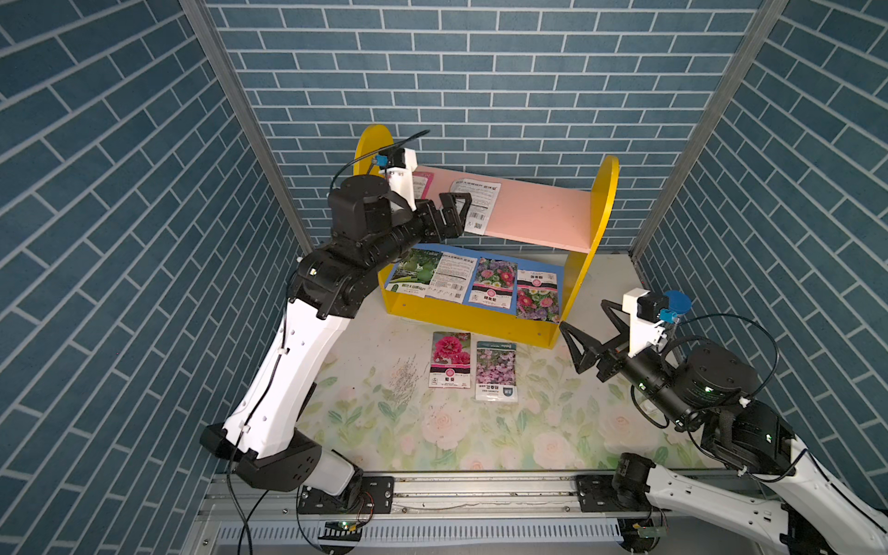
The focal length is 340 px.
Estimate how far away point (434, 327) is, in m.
1.04
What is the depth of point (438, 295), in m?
0.93
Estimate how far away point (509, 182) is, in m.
0.83
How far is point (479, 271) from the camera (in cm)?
98.8
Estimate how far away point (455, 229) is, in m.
0.50
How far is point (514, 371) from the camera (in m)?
0.94
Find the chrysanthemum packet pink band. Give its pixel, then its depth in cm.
(494, 281), 96.3 cm
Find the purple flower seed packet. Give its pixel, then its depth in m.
(496, 361), 0.953 m
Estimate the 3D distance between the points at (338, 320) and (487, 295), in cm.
56.5
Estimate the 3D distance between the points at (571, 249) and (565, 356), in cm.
40.2
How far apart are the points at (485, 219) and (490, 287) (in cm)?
26.6
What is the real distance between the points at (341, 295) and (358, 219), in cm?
9.0
